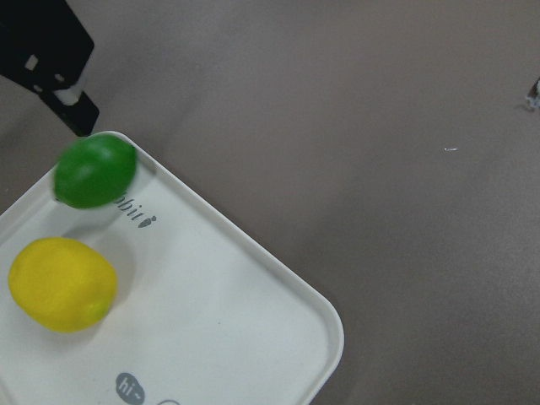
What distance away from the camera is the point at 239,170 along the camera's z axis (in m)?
0.35

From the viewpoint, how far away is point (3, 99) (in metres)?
0.44

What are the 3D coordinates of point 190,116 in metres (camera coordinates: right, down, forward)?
(-0.080, -0.084, 0.386)

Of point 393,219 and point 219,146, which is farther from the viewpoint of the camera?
point 219,146

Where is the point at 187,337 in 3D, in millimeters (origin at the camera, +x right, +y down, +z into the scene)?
(-63, 103, 295)

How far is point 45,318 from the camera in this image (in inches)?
10.56

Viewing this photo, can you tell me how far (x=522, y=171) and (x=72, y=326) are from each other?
1.170 feet

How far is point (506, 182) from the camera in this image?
30.4 cm

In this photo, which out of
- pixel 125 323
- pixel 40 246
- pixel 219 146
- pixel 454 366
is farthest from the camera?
pixel 219 146

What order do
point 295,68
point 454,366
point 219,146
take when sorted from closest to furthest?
point 454,366 < point 219,146 < point 295,68

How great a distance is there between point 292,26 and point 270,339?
0.32 metres

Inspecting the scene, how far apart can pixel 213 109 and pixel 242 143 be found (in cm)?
5.2

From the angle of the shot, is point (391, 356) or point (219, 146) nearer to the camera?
point (391, 356)

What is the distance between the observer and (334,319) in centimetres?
27.2

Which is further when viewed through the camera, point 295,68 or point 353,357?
point 295,68

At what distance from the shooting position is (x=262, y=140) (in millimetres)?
360

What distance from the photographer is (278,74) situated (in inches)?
15.32

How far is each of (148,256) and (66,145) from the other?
16.4 cm

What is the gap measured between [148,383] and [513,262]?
0.28 m

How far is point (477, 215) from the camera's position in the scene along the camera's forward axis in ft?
0.97

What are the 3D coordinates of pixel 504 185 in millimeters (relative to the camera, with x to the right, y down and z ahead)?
(182, -13, 303)

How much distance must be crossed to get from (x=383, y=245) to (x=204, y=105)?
0.22 meters

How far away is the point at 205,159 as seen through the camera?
1.187ft
